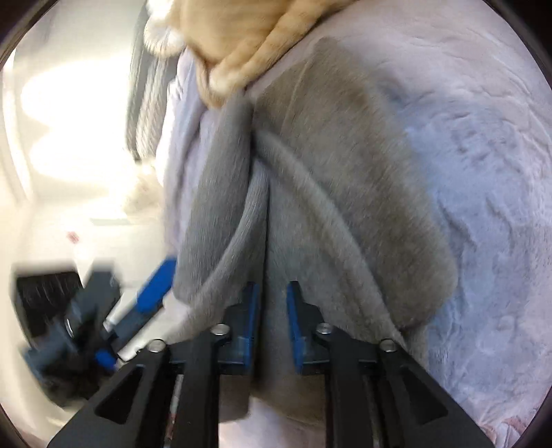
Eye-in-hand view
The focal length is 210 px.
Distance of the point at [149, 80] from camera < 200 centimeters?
Yes.
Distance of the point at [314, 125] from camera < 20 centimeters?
Yes.
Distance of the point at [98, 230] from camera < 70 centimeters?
No.
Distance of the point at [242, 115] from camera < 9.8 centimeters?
No.
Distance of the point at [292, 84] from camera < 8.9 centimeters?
No.
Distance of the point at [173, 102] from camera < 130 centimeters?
Yes.
